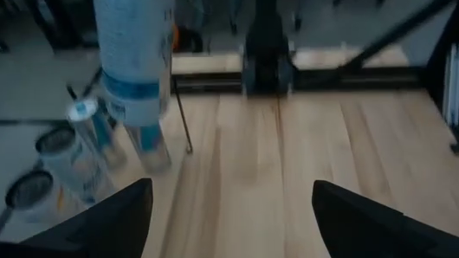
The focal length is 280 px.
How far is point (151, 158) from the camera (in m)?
0.478
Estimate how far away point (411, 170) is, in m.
0.509
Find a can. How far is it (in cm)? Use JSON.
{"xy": [87, 117], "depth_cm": 43.2}
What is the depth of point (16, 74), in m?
2.673
